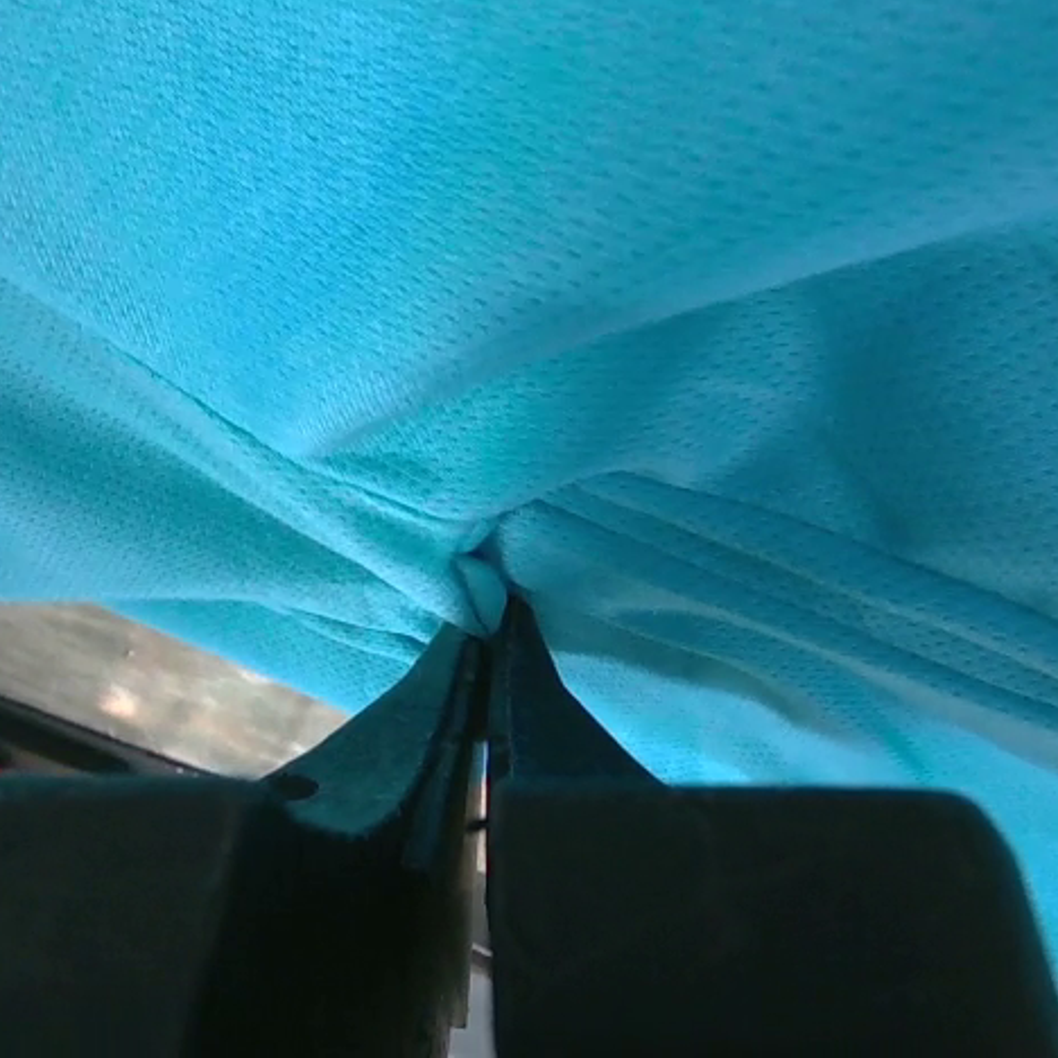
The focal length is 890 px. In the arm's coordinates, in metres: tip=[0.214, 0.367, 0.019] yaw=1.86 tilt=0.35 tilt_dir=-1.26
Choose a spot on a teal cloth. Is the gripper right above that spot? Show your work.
Teal cloth: at (767, 322)
Where the gripper would land: (494, 621)
Error right in the image ~ 0.032 m
Error up in the image ~ 0.075 m
Image right, in the arm's axes = (cos(yaw), sin(yaw)) = (cos(1.86), sin(1.86)) = (-0.285, 0.958)
Image up, in the arm's axes = (-sin(yaw), cos(yaw)) = (-0.958, -0.285)
Move = error right * image right + error up * image up = 0.032 * (-0.285, 0.958) + 0.075 * (-0.958, -0.285) = (-0.081, 0.009) m
Target = tip + move = (0.214, 0.367) + (-0.081, 0.009) = (0.133, 0.376) m
Distance to move = sqrt((-0.081)**2 + 0.009**2) = 0.081 m
Lined up (within 0.02 m)? 0.081 >= 0.02, so no
